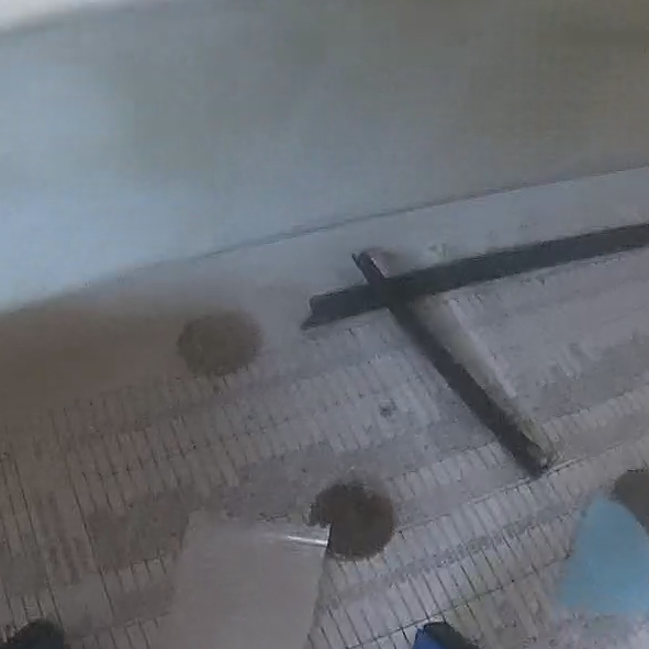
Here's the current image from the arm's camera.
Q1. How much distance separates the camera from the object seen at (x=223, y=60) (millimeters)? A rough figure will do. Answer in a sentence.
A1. The camera is 63 millimeters from the object seen at (x=223, y=60).

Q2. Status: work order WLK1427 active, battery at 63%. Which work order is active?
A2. The active work order is WLK1427.

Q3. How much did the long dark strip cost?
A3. The photo can't tell me that.

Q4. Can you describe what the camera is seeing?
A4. Two dark, narrow strips cross each other on a pale surface marked with many thin lines. There are dark round patches on the surface, along with a pale flat piece and a light blue piece near the bottom. The upper part is a blurry, plain bluish-grey area.

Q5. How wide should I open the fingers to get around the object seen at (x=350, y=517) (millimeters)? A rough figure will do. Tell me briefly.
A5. Around 17 millimeters, I'd say.

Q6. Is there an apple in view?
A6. No, there is no apple in view.

